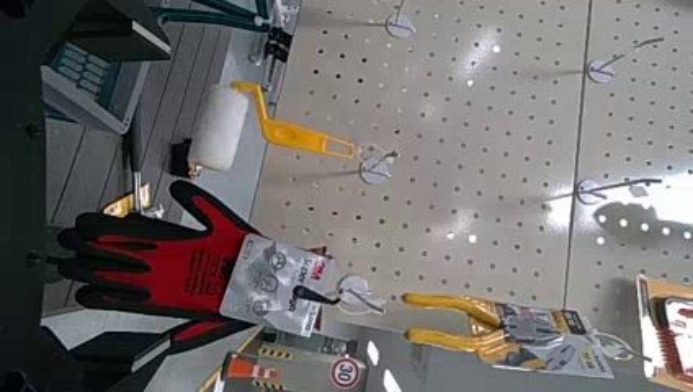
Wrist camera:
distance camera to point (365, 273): 42.0 cm
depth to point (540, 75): 47.7 cm
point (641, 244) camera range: 45.1 cm
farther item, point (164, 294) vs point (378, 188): point (378, 188)
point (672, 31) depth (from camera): 50.2 cm
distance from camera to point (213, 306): 31.1 cm
